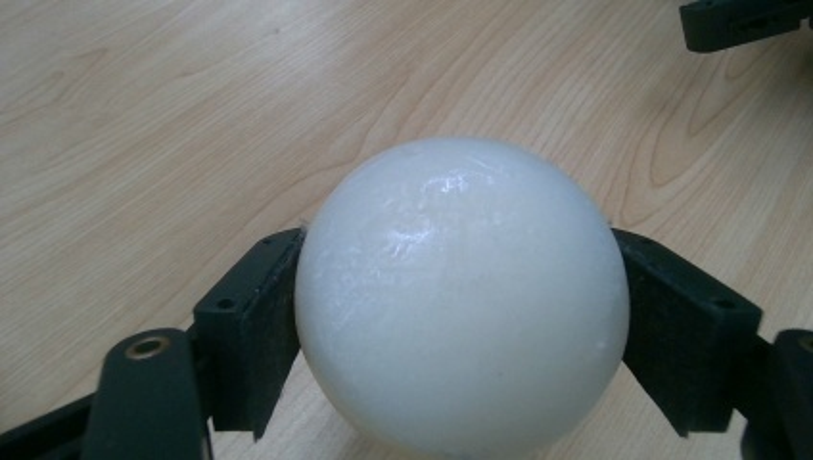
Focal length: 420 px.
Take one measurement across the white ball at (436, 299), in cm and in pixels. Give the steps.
Actual size ≈ 6.0 cm
Edges: (296, 299), (627, 299)
Size in the image = 627 - 296 = 331 px
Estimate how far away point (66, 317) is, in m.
0.166
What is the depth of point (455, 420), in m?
0.065
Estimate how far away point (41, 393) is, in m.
0.154
